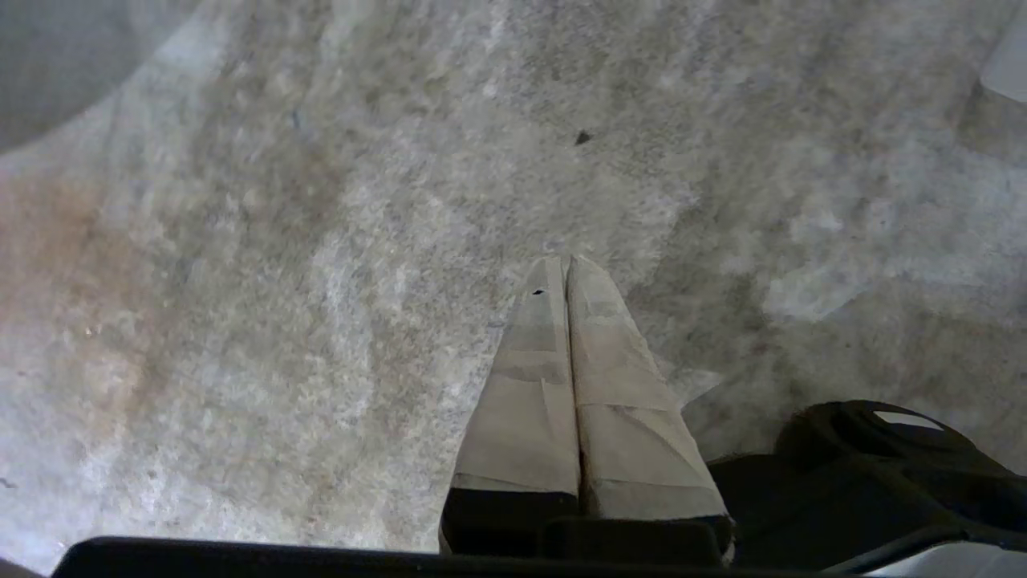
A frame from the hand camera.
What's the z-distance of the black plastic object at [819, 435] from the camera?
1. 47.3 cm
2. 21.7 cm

1

